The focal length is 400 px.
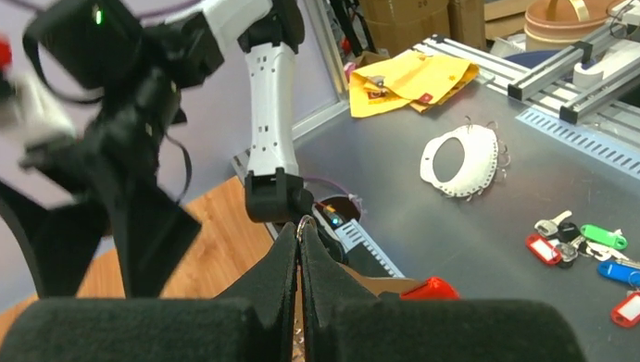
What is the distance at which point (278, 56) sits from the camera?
0.570m

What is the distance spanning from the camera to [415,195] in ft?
2.157

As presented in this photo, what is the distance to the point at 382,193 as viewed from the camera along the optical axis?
684 millimetres

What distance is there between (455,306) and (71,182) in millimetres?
326

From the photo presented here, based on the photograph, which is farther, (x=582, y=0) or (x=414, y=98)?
(x=582, y=0)

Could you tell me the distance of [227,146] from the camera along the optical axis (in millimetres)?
872

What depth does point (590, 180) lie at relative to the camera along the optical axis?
1.903 feet

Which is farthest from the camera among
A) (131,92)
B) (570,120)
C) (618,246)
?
(570,120)

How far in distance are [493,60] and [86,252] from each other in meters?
0.825

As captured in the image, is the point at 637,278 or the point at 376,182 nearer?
the point at 637,278

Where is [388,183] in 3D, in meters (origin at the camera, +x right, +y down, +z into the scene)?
(0.116, 0.005, 0.694)

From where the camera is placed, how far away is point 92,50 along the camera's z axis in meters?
0.284

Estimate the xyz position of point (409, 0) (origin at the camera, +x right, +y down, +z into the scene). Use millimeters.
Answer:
(365, -739, 1644)

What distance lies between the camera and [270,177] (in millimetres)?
554

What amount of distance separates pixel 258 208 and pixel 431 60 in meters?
0.528

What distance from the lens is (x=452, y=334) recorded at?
3.4cm

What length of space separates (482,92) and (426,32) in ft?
3.510

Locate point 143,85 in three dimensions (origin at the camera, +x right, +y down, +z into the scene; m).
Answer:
(-0.149, -0.080, 0.328)

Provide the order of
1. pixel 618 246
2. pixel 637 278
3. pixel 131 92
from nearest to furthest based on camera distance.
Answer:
1. pixel 131 92
2. pixel 637 278
3. pixel 618 246

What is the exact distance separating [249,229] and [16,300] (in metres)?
0.563

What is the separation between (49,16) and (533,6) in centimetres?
138.5

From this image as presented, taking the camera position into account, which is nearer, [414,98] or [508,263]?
[508,263]

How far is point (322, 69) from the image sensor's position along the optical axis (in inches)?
34.08
